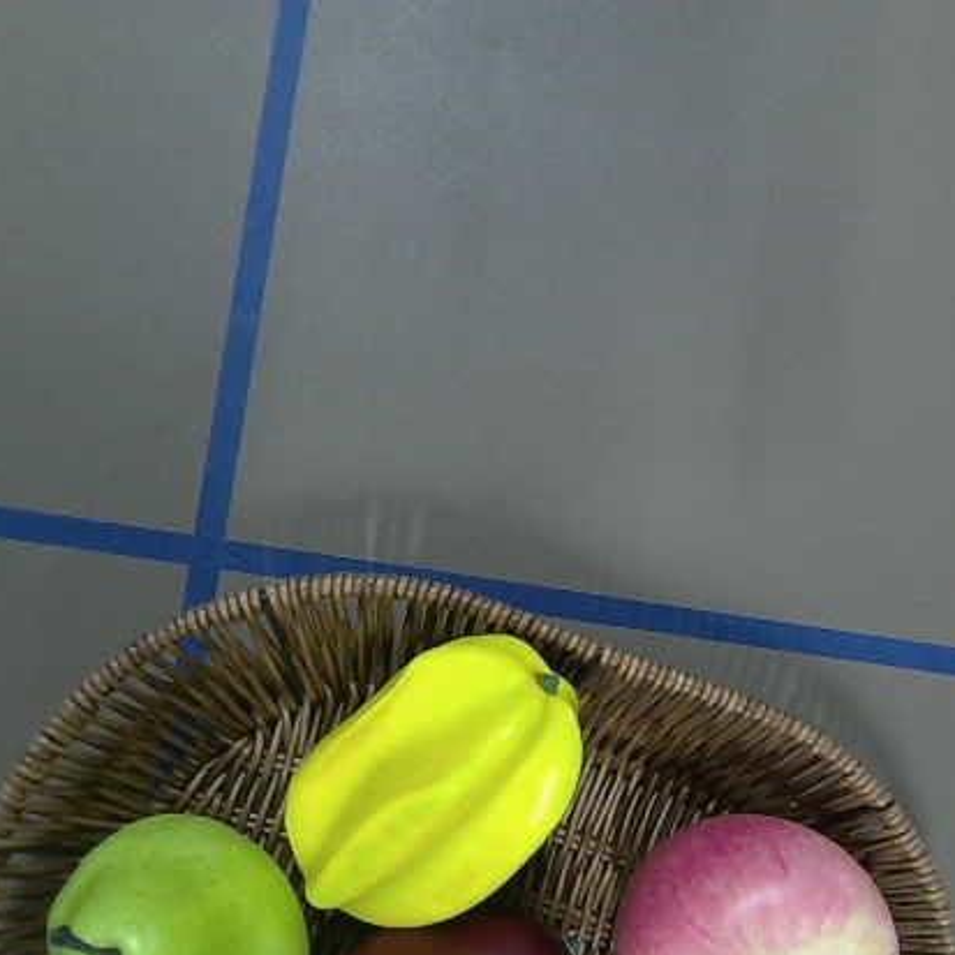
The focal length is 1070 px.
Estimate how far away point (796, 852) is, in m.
0.308
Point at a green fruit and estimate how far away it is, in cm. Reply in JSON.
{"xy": [179, 944], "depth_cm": 28.7}
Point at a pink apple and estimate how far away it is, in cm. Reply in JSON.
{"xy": [757, 953], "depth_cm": 29.1}
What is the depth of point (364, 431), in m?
0.363
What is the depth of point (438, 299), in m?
0.365
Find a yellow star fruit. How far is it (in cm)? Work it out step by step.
Pixel: (433, 775)
Edges: (318, 907), (553, 671)
Size in the image = sqrt((553 - 318)^2 + (907 - 671)^2) = 333 px
Actual size ≈ 9.1 cm
Depth = focal length * actual size / size in the image = 1070 * 9.1 / 333 = 29.2 cm
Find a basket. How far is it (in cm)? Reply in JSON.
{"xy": [394, 606], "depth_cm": 32.6}
